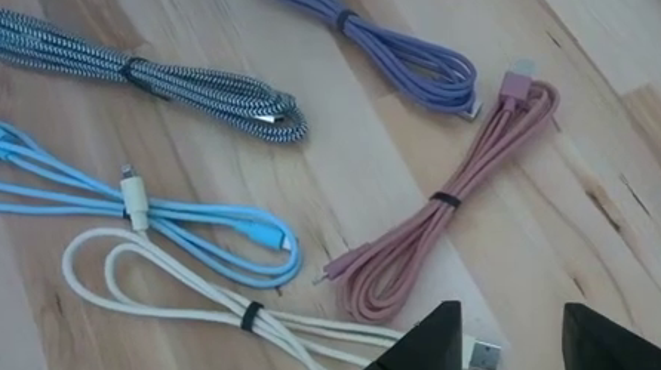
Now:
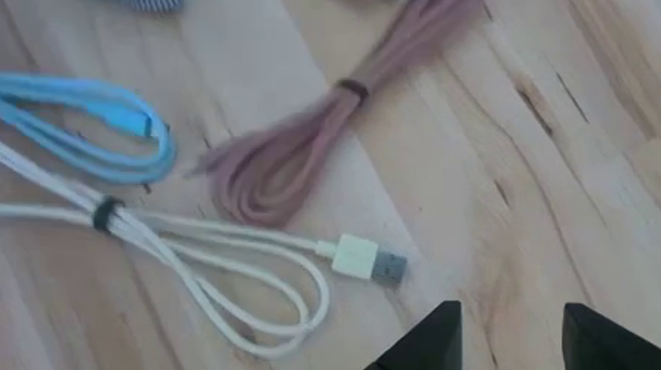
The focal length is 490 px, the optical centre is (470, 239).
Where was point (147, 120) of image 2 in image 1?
[281, 235]
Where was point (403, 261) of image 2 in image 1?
[497, 351]
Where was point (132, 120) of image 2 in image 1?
[270, 236]
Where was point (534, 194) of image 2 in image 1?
[607, 286]
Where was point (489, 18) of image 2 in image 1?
[558, 131]
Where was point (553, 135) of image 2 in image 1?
[620, 230]
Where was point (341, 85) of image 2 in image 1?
[436, 197]
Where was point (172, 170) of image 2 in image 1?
[300, 275]
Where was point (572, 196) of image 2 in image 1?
[642, 285]
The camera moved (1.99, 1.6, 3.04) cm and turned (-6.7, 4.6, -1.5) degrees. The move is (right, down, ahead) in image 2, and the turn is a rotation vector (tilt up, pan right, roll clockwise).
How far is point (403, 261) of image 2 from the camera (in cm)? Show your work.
In image 1: (497, 351)
Lens distortion: small
Without the rotation = (497, 351) rotated by (6.7, -4.6, 1.5) degrees = (455, 292)
Parallax in x = 455 - 403 = 52 px
Pixels from centre = 455 - 470 = -15 px
Depth = (focal length * move right - pixels from centre * move ahead) / parallax = (490 * 1.99 - (-15) * 3.04) / 52 = (975.1 - (-45.6)) / 52 = 1020.7 / 52 = 19.6 cm
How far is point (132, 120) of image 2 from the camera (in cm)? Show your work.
In image 1: (270, 236)
Lens distortion: small
Without the rotation = (270, 236) rotated by (6.7, -4.6, 1.5) degrees = (221, 171)
Parallax in x = 221 - 132 = 89 px
Pixels from centre = 221 - 470 = -249 px
Depth = (focal length * move right - pixels from centre * move ahead) / parallax = (490 * 1.99 - (-249) * 3.04) / 89 = (975.1 - (-756.96)) / 89 = 1732.06 / 89 = 19.5 cm
